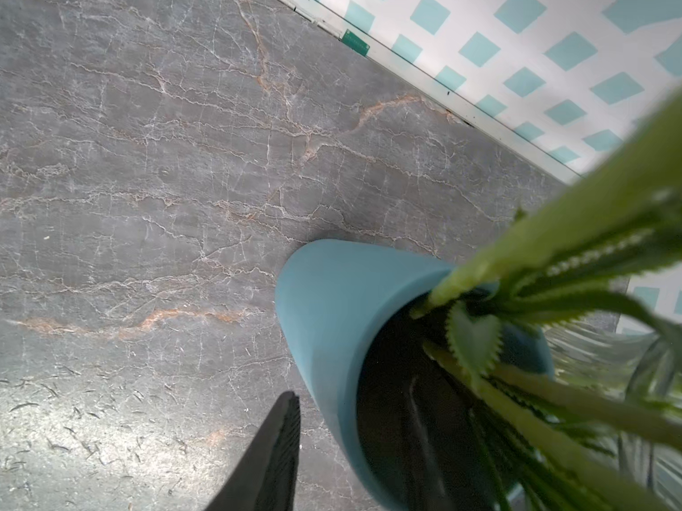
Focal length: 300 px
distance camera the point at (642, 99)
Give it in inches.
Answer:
About 11.1 inches.
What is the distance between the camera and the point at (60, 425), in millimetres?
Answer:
The camera is 249 millimetres from the point at (60, 425).
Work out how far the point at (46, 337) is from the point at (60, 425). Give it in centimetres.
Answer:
6.7 centimetres
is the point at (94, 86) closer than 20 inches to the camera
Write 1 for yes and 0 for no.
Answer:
1
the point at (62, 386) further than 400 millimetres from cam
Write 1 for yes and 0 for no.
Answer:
0
